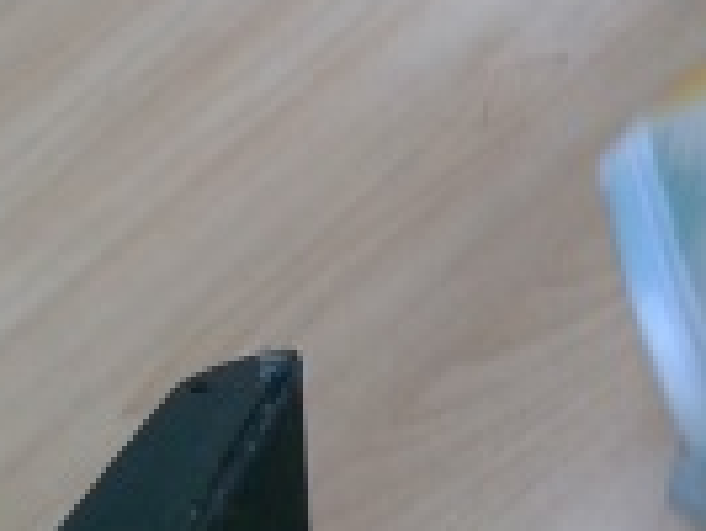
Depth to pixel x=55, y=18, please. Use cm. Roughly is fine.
39 centimeters
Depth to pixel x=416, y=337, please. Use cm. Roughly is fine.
30 centimeters
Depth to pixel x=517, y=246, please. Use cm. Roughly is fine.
30 centimeters
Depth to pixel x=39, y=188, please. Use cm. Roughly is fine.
36 centimeters
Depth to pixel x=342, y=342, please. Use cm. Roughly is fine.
30 centimeters
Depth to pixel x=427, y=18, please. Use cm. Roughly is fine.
35 centimeters
